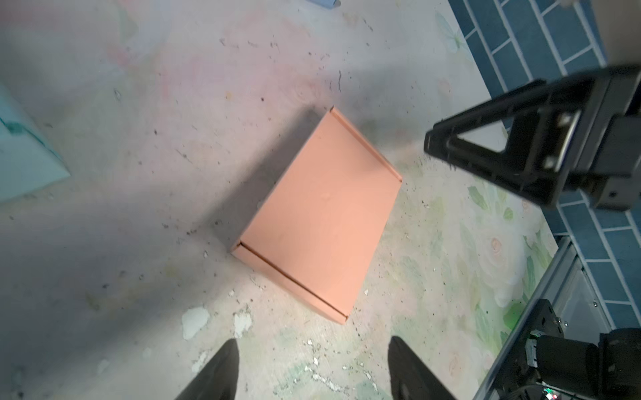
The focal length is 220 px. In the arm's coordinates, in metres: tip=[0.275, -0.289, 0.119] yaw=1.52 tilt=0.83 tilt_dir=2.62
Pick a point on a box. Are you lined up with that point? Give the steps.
Box: pixel (308, 240)
Going straight down, the gripper lands at: (251, 315)
Error right in the picture ≈ 0.031 m
Error up in the picture ≈ 0.055 m
Picture right, in the arm's axes = (cos(yaw), sin(yaw)) = (cos(1.52), sin(1.52)) = (0.051, 0.999)
Picture up, in the arm's axes = (-sin(yaw), cos(yaw)) = (-0.999, 0.051)
Move = error right × picture right + error up × picture up = 0.031 × (0.051, 0.999) + 0.055 × (-0.999, 0.051) = (-0.053, 0.034) m
Target = tip + move = (0.275, -0.289) + (-0.053, 0.034) = (0.222, -0.255) m
Length of the move = √((-0.053)² + 0.034²) = 0.063 m
Lined up (within 0.02 m)? 0.063 ≥ 0.02, so no
